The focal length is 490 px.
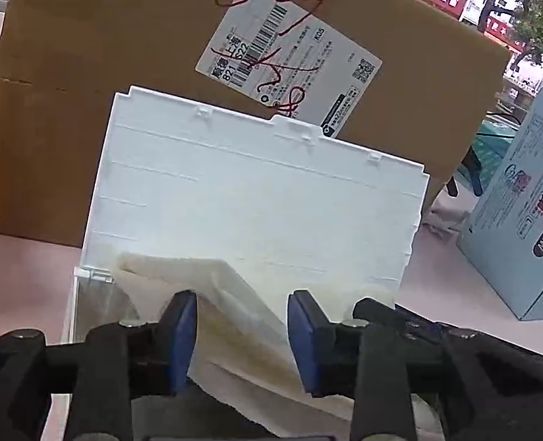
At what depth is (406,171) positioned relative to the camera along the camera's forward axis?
12.47 inches

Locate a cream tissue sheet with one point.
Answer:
(230, 316)

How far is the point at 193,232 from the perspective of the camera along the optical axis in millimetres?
273

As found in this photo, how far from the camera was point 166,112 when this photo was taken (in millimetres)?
251

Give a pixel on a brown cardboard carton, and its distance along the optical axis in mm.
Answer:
[132, 71], 320 mm

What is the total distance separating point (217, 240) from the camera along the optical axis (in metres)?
0.279

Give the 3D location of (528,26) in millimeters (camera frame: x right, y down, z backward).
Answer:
(2321, -1664, -3717)

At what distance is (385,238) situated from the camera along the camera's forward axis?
322mm

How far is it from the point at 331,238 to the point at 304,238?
1.9 cm

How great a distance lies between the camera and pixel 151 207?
0.853 ft

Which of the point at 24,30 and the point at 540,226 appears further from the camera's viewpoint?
the point at 540,226

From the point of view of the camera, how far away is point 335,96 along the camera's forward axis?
377 mm

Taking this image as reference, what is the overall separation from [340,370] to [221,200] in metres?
0.181

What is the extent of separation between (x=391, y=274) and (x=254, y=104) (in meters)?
0.159

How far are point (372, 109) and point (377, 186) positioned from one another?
10.9cm

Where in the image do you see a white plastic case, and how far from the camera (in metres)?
[256,189], 0.281 metres

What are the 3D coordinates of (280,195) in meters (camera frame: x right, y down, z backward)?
(0.005, -0.015, -0.287)

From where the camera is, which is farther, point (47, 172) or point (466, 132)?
point (466, 132)

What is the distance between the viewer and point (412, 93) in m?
0.397

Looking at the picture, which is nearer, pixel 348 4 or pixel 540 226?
pixel 348 4
